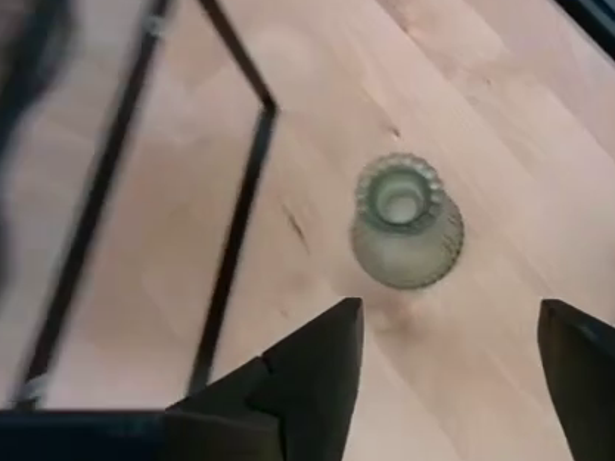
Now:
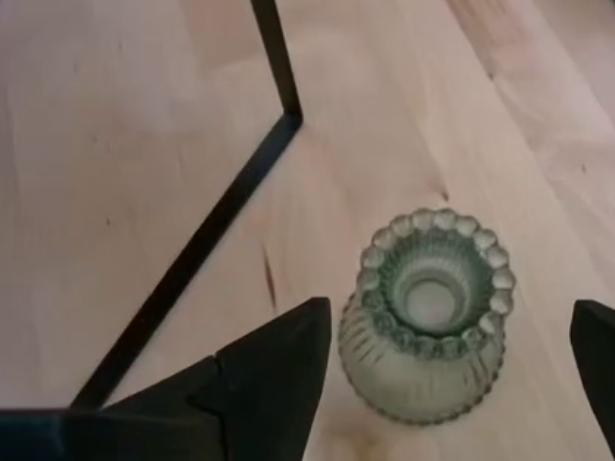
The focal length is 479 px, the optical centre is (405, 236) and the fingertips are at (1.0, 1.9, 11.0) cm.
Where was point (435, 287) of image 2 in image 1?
[401, 198]
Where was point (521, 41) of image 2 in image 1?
out of view
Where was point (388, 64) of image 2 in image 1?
[325, 41]
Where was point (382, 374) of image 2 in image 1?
[389, 262]
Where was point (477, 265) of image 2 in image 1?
[420, 179]
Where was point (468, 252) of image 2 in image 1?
[414, 173]
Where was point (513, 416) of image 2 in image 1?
[481, 266]
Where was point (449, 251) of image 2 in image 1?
[403, 175]
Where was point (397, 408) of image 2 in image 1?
[404, 281]
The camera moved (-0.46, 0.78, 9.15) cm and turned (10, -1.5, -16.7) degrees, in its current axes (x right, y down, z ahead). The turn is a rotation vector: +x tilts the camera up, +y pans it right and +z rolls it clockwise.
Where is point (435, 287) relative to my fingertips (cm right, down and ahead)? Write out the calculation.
Match in image 1: (401, 198)
Lens distortion: small
With the camera's turn undone = (401, 198) rotated by (-10, 1.5, 16.7) degrees = (412, 283)
Disparity in x = 412 - 435 = -23 px
Pixels from centre = 412 - 405 = 7 px
Depth = (focal length · move right - pixels from centre · move ahead) / disparity = (479 · (-0.46) - 7 · 9.15) / (-23) = (-220.34 - 64.05) / (-23) = -284.39 / (-23) = 12.4 cm
Right of the camera = (x - centre x) · depth / focal length = (435 - 405) · 12.4 / 479 = 0.8 cm
Down from the camera = (y - centre y) · depth / focal length = (287 - 236) · 12.4 / 479 = 1.3 cm
Offset = (right, down, depth) - fingertips = (0.8, 1.3, 12.4) - (1.0, 1.9, 11.0) = (-0.2, -0.6, 1.4) cm
Between the fingers? maybe
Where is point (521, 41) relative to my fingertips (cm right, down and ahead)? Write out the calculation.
Match in image 1: out of view, so can't triangulate
Depth by eye ≈ 26.2 cm
Right of the camera = (x - centre x) · depth / focal length = (521 - 405) · 26.2 / 479 = 6.3 cm
Down from the camera = (y - centre y) · depth / focal length = (41 - 236) · 26.2 / 479 = -10.7 cm
Offset = (right, down, depth) - fingertips = (6.3, -10.7, 26.2) - (1.0, 1.9, 11.0) = (5.3, -12.6, 15.2) cm
Between the fingers? no
